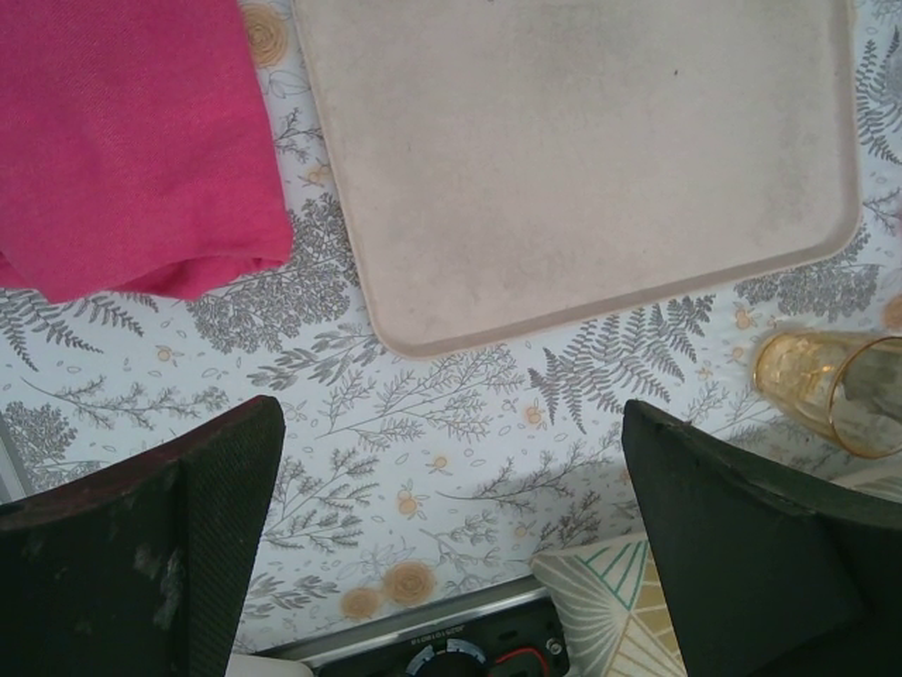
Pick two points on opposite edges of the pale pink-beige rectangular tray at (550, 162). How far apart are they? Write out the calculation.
Actual size ≈ 38.8 cm
Opposite edges: (337, 180), (855, 158)
Apparent size = √((855 - 337)² + (180 - 158)²) = 518 px
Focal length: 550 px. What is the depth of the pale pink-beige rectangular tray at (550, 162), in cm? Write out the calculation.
Distance from the camera = focal length · actual size / apparent size = 550 · 38.8 / 518 = 41.2 cm
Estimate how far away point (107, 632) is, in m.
0.075
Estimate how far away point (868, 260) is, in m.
0.439
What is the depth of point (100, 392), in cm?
37.5
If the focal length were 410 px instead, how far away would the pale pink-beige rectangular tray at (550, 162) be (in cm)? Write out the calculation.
Distance from the camera = focal length · actual size / apparent size = 410 · 38.8 / 518 = 30.7 cm
